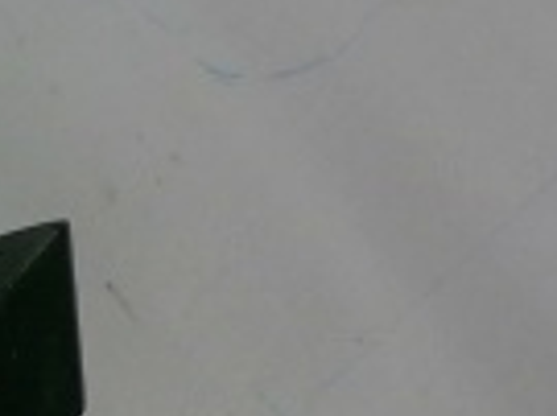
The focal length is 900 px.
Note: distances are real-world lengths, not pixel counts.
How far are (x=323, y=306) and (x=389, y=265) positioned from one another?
0.023 metres

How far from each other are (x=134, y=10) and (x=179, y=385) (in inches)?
4.43

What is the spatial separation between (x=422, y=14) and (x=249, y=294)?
98 millimetres

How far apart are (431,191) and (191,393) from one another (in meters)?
0.092

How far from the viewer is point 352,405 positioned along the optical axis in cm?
25.9

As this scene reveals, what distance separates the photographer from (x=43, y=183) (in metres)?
0.270

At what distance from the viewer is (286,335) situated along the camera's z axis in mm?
262

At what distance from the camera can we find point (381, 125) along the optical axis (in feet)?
0.868

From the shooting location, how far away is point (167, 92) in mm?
270

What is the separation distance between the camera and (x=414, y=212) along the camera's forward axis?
0.262 metres

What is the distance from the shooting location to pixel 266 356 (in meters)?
0.262

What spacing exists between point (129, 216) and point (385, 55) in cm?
8.9

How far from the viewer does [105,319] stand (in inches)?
10.47

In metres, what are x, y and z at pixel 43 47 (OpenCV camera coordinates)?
(-0.070, -0.048, 0.273)

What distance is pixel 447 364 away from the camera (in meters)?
0.258

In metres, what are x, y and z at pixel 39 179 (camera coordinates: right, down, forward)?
(-0.071, -0.008, 0.270)

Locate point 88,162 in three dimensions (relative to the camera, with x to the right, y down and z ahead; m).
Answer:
(-0.056, -0.013, 0.270)

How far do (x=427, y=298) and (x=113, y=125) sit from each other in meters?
0.106
